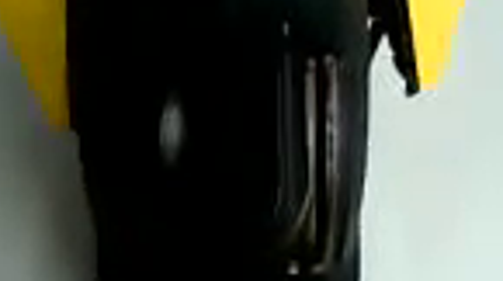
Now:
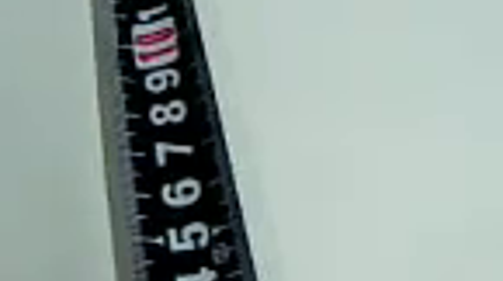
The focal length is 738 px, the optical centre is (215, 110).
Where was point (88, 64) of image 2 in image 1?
out of view
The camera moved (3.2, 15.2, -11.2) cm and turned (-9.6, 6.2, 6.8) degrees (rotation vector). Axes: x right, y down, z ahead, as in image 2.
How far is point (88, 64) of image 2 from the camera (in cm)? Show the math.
In image 1: out of view, so can't triangulate
Depth ≈ 18.2 cm
